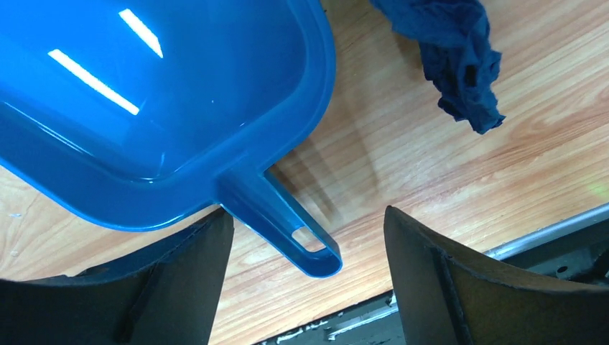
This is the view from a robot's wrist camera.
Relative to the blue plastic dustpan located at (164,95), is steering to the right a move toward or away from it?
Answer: away from
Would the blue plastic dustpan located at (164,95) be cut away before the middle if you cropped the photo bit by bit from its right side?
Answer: no
